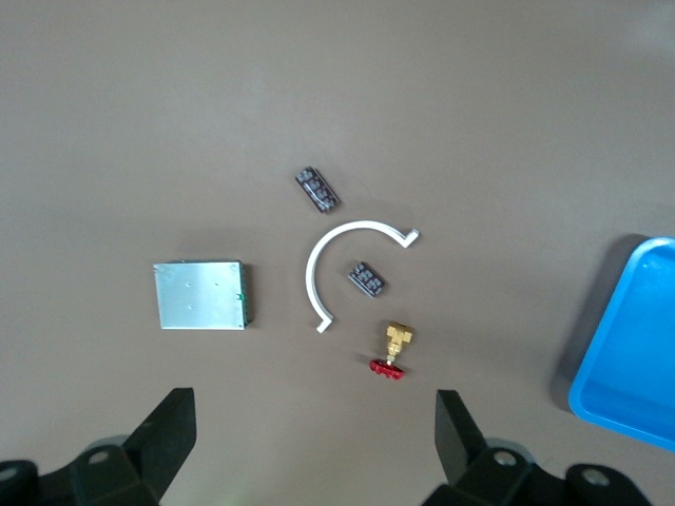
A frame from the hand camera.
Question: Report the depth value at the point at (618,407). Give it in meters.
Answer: 0.567

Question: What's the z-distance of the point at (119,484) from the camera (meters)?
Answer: 0.090

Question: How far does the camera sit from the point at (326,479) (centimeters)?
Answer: 64.7

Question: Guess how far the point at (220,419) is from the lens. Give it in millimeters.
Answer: 654

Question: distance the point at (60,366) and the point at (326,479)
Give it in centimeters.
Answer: 47.7

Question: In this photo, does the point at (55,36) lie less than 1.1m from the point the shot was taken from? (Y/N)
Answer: Y

